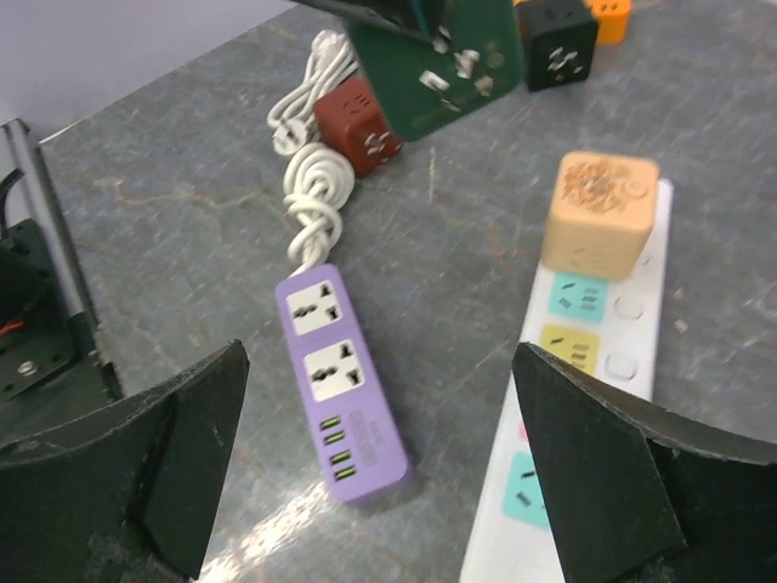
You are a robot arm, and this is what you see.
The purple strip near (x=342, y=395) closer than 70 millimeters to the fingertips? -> Nope
